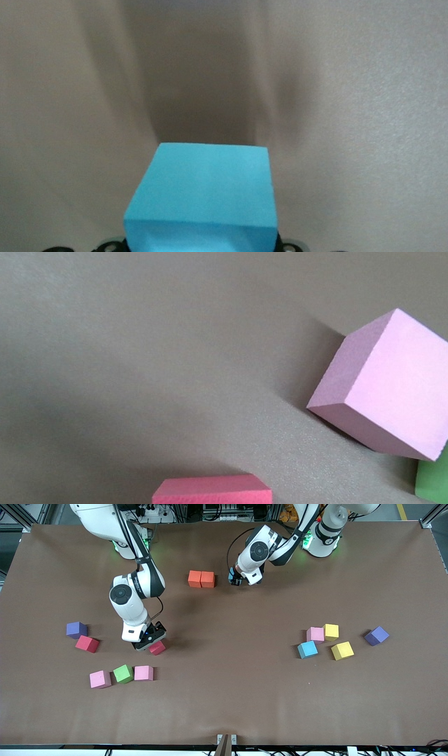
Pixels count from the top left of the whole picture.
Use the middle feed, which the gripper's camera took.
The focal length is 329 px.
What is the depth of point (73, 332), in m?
0.21
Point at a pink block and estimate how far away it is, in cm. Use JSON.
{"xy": [397, 382], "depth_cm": 17.3}
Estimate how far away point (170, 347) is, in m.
0.22
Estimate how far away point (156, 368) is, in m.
0.22
